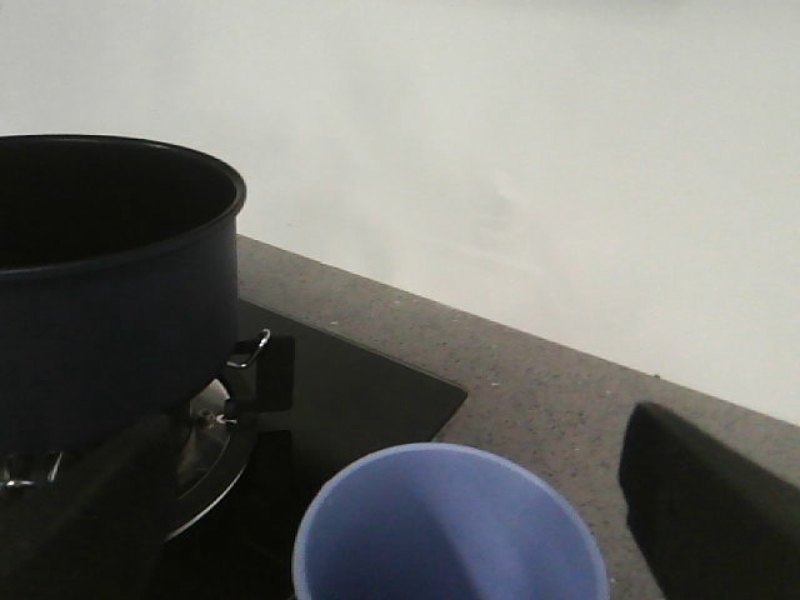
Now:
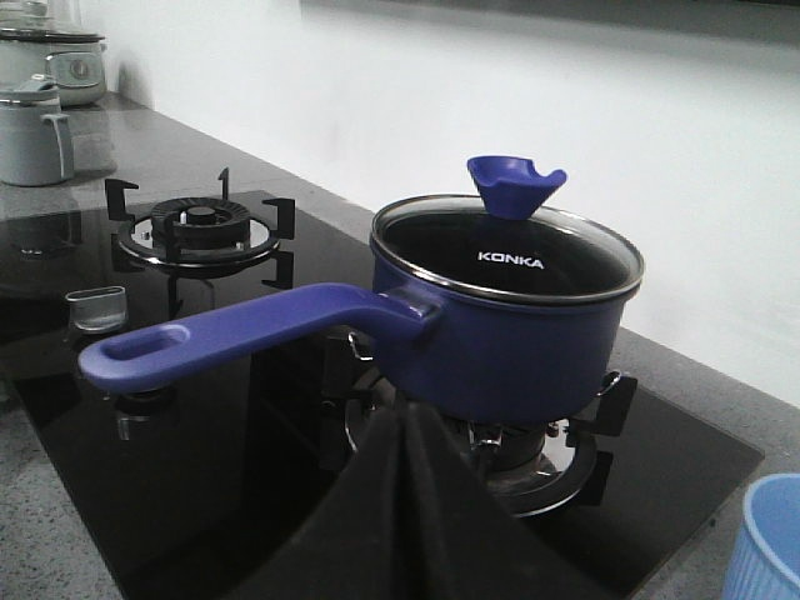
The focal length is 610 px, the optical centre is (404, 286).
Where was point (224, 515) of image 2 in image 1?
out of view
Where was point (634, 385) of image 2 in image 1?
[291, 346]
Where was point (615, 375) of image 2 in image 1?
[262, 338]
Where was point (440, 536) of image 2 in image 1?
on the gripper
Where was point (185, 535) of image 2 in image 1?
out of view
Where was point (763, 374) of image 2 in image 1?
[480, 298]
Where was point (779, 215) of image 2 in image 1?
[464, 119]
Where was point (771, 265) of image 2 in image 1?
[467, 178]
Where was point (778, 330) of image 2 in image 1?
[485, 249]
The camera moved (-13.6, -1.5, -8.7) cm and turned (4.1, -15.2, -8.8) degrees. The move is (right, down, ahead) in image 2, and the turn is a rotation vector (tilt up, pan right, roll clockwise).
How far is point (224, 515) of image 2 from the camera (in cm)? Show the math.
Match in image 1: out of view, so can't triangulate
Depth by eye ≈ 35.3 cm
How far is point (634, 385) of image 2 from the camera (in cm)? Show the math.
Match in image 1: (291, 346)
Lens distortion: small
Without the rotation = (291, 346) rotated by (-4.1, 15.2, 8.8) degrees = (442, 384)
Parallax in x = 442 - 634 = -192 px
Pixels from centre = 442 - 404 = 38 px
Depth = (focal length · move right - pixels from centre · move ahead) / parallax = (610 · (-13.6) - 38 · (-8.7)) / (-192) = (-8296 - (-330.6)) / (-192) = -7965.4 / (-192) = 41.5 cm
